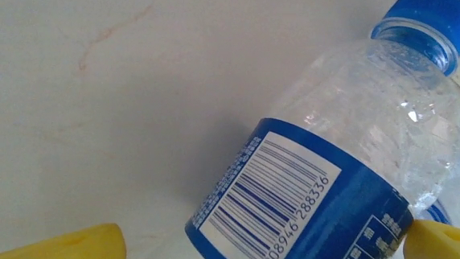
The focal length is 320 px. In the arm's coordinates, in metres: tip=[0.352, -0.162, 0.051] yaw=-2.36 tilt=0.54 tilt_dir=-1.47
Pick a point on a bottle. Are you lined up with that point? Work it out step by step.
Bottle: at (322, 195)
Where the gripper would land: (263, 239)
Error right in the image ≈ 0.006 m
Error up in the image ≈ 0.018 m
Image right, in the arm's axes = (cos(yaw), sin(yaw)) = (cos(-2.36), sin(-2.36)) = (-0.710, -0.704)
Image up, in the arm's axes = (-sin(yaw), cos(yaw)) = (0.704, -0.710)
Move = error right × image right + error up × image up = 0.006 × (-0.710, -0.704) + 0.018 × (0.704, -0.710) = (0.008, -0.017) m
New position = tip + move = (0.352, -0.162) + (0.008, -0.017) = (0.360, -0.179) m
Distance to move = √(0.008² + (-0.017)²) = 0.019 m
Lined up (within 0.02 m)? 0.019 < 0.02, so yes
